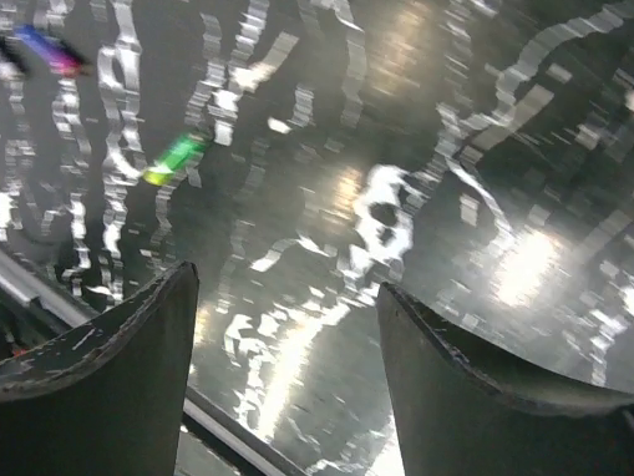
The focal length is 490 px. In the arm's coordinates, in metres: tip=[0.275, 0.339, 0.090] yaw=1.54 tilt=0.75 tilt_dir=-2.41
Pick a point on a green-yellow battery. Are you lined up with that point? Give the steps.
Green-yellow battery: pixel (189, 145)
Spot straight below the gripper: (384, 224)
Error right in the picture: about -0.102 m
Error up in the picture: about 0.027 m
Picture right, in the arm's axes = (cos(yaw), sin(yaw)) = (cos(1.54), sin(1.54)) = (0.031, 1.000)
Picture up, in the arm's axes = (-sin(yaw), cos(yaw)) = (-1.000, 0.031)
Move = error right * picture right + error up * picture up = -0.102 * (0.031, 1.000) + 0.027 * (-1.000, 0.031) = (-0.030, -0.101) m
New position = tip + move = (0.275, 0.339) + (-0.030, -0.101) = (0.245, 0.238) m
Length of the move = sqrt((-0.030)^2 + (-0.101)^2) = 0.105 m
Lined up (within 0.02 m)? 0.105 >= 0.02, so no
